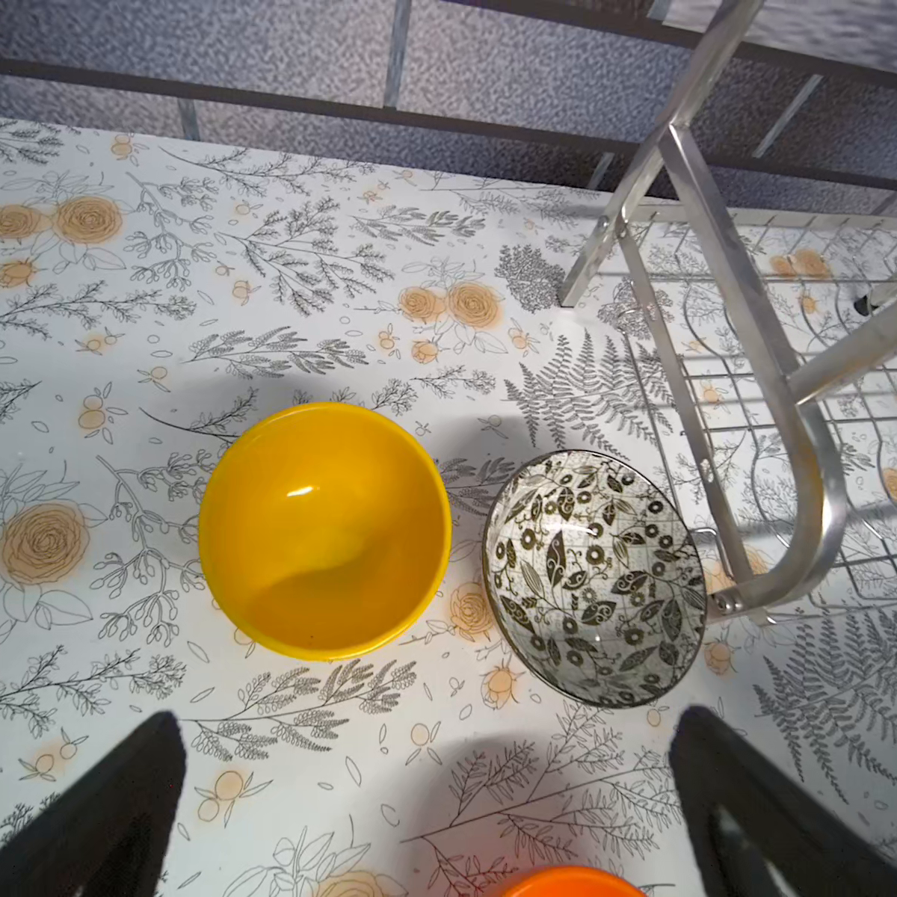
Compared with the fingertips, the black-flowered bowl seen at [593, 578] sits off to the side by 9.9cm right.
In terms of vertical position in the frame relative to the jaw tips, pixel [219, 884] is further down.
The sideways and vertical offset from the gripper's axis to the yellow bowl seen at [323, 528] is 5.3cm left and 7.0cm down.
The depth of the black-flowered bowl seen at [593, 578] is 29.4cm.
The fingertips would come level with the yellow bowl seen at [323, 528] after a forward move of 15.9cm.
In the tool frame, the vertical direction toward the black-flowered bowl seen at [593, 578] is down.
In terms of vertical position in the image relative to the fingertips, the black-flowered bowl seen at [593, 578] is further up.
